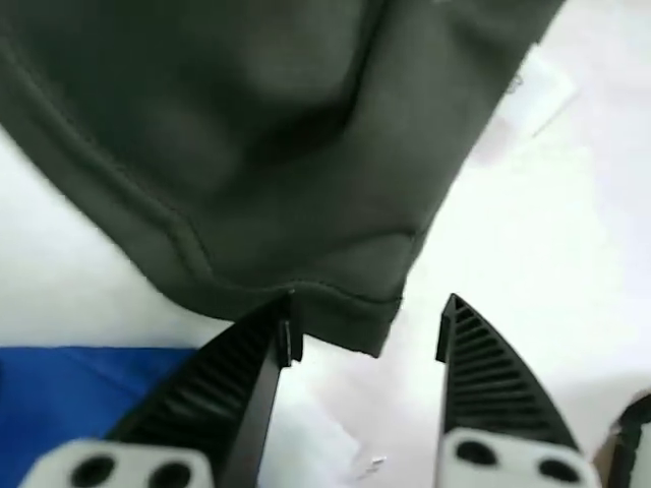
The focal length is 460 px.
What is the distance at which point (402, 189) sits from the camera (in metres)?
0.131

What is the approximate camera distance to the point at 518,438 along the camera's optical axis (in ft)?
0.257

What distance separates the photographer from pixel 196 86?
0.381 feet

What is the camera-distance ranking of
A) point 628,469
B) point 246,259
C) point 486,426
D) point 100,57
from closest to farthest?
point 486,426 < point 100,57 < point 246,259 < point 628,469

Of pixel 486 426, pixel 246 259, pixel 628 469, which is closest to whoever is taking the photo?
pixel 486 426

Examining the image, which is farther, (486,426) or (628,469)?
(628,469)

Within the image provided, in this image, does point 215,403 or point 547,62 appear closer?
point 215,403

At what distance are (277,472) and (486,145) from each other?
4.88 inches

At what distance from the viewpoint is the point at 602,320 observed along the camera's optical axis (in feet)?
0.533

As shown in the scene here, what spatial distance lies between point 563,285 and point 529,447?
0.092 metres

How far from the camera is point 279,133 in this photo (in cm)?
12.3

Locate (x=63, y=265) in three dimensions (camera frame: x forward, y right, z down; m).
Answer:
(0.132, -0.075, 0.006)

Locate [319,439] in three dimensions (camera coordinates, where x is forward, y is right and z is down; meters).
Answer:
(0.158, -0.002, 0.067)

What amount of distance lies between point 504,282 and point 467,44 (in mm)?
75

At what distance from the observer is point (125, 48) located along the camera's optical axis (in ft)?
0.364

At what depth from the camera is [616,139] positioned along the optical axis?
133 millimetres

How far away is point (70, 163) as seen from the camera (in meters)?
0.121

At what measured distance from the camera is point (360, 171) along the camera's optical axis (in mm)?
128

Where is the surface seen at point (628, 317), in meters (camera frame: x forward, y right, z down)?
(0.163, 0.107, 0.026)

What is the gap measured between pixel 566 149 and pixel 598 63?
0.078ft

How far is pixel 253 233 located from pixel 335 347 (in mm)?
50

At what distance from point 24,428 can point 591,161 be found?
0.182 meters

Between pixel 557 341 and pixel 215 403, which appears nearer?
pixel 215 403
